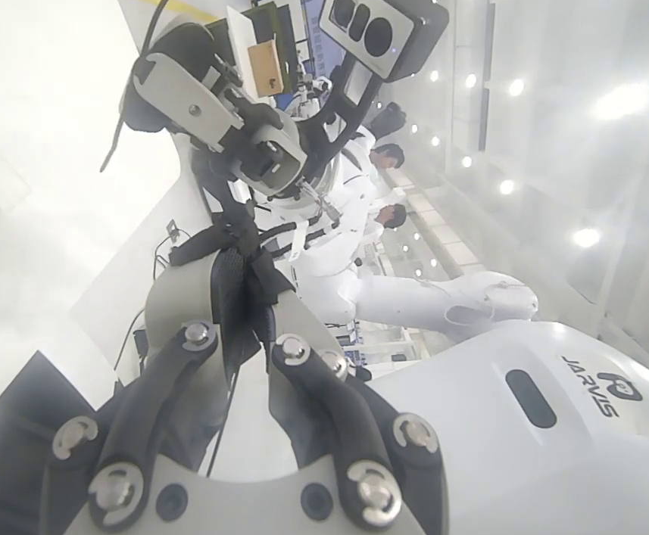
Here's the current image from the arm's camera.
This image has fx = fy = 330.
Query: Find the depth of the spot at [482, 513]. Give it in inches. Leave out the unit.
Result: 14.8
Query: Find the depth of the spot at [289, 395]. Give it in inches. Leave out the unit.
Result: 3.4
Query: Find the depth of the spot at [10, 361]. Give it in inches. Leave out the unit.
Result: 10.1
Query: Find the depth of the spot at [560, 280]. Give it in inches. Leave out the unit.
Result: 196.1
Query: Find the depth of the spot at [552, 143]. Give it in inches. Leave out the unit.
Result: 187.4
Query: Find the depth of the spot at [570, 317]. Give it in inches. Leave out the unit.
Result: 191.8
